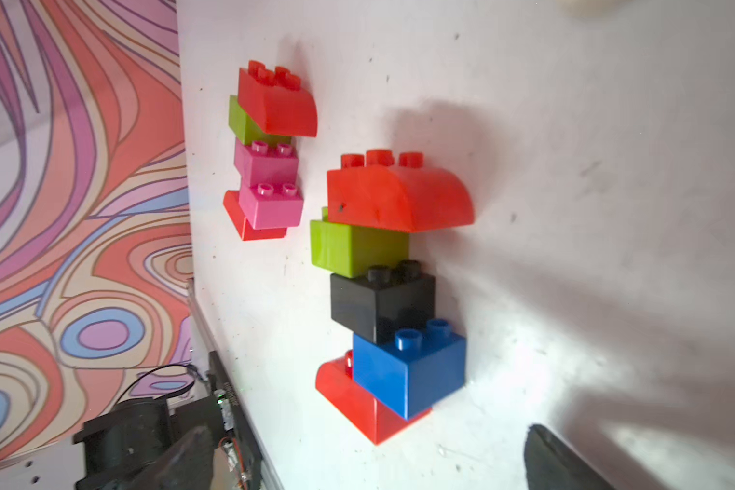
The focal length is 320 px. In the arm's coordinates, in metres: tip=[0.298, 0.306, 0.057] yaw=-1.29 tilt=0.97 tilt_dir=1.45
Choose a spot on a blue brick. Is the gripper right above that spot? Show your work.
Blue brick: pixel (410, 371)
Going straight down, the gripper lands at: (479, 389)
Gap right in the picture ~ -0.007 m
Gap up in the picture ~ 0.011 m
Picture right, in the arm's axes = (cos(yaw), sin(yaw)) = (cos(-1.29), sin(-1.29)) = (0.277, -0.961)
Picture up, in the arm's axes = (-sin(yaw), cos(yaw)) = (0.961, 0.277)
Move = gap right * picture right + gap up * picture up = -0.007 * (0.277, -0.961) + 0.011 * (0.961, 0.277) = (0.009, 0.010) m
Target = tip + move = (0.298, 0.306) + (0.009, 0.010) = (0.307, 0.316) m
Length of the move = sqrt(0.009**2 + 0.010**2) = 0.013 m
Lined up (within 0.02 m)? 0.013 < 0.02, so yes
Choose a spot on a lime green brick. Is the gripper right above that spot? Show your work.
Lime green brick: pixel (349, 249)
Going straight down, the gripper lands at: (479, 389)
Gap right in the picture ~ -0.039 m
Gap up in the picture ~ 0.049 m
Picture right, in the arm's axes = (cos(yaw), sin(yaw)) = (cos(-1.29), sin(-1.29)) = (0.277, -0.961)
Picture up, in the arm's axes = (-sin(yaw), cos(yaw)) = (0.961, 0.277)
Move = gap right * picture right + gap up * picture up = -0.039 * (0.277, -0.961) + 0.049 * (0.961, 0.277) = (0.036, 0.051) m
Target = tip + move = (0.298, 0.306) + (0.036, 0.051) = (0.334, 0.357) m
Length of the move = sqrt(0.036**2 + 0.051**2) = 0.062 m
Lined up (within 0.02 m)? 0.062 >= 0.02, so no
